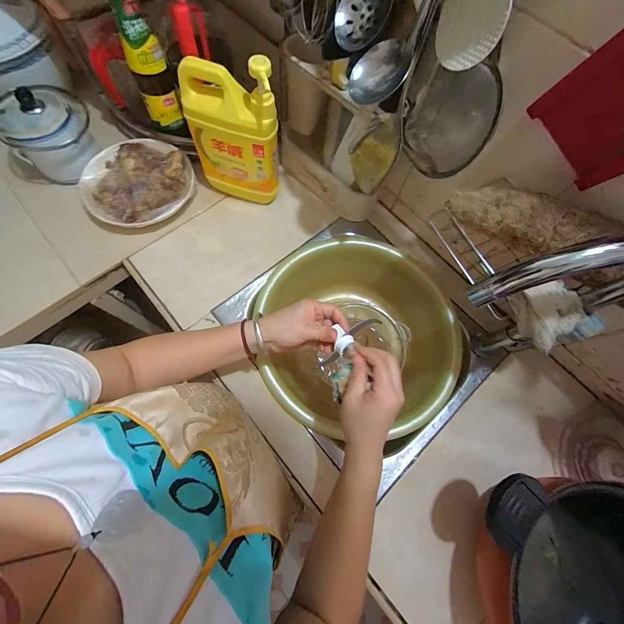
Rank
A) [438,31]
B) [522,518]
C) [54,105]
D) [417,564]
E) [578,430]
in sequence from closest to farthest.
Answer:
[438,31], [522,518], [417,564], [578,430], [54,105]

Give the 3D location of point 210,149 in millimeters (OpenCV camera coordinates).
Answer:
(-179, -286, 499)

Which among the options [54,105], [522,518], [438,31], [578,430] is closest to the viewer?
[438,31]

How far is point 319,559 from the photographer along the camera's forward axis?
327 millimetres

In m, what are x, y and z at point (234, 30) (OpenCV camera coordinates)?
(-0.144, -0.525, 0.529)

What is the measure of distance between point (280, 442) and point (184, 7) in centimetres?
68.2

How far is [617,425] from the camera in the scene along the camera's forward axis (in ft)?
1.564

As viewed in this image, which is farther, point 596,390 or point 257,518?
point 596,390

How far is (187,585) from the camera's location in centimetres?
18.5

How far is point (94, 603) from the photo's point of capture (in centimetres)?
15.1

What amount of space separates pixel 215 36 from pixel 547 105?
1.902ft

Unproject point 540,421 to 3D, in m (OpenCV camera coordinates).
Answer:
(0.388, 0.185, 0.481)

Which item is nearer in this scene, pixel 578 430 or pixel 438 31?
pixel 438 31

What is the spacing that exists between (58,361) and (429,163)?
0.488 metres

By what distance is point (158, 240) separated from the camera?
564mm

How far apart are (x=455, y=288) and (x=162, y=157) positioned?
0.646m

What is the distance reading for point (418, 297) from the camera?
1.928 ft

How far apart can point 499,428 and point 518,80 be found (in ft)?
1.608

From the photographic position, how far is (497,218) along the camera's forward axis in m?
0.339

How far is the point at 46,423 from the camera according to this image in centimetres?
21.1

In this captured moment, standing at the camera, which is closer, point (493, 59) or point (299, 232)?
point (493, 59)

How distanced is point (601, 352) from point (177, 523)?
62.0 cm

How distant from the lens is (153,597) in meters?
0.169
